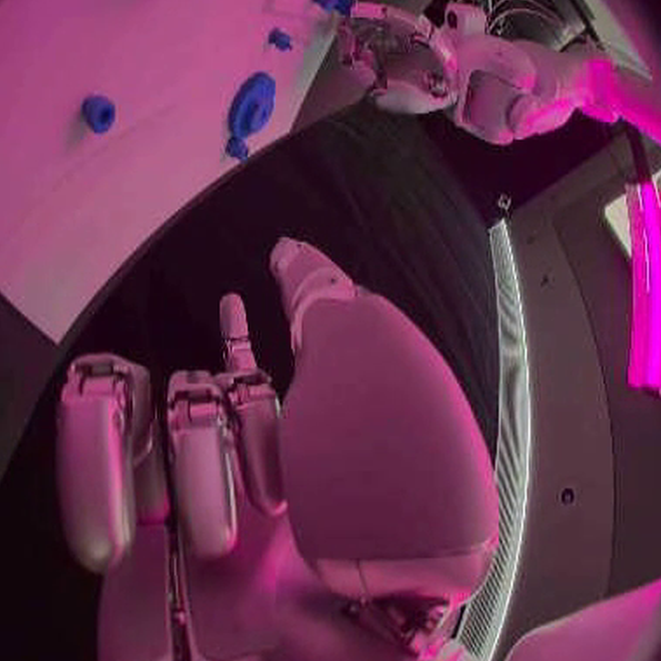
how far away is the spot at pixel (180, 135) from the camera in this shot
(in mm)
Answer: 143 mm
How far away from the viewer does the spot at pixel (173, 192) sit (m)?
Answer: 0.18 m
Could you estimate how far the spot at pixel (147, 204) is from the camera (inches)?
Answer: 6 in
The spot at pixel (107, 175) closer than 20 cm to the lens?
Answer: Yep
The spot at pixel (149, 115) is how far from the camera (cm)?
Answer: 10 cm
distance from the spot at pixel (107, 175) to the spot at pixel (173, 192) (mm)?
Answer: 91 mm
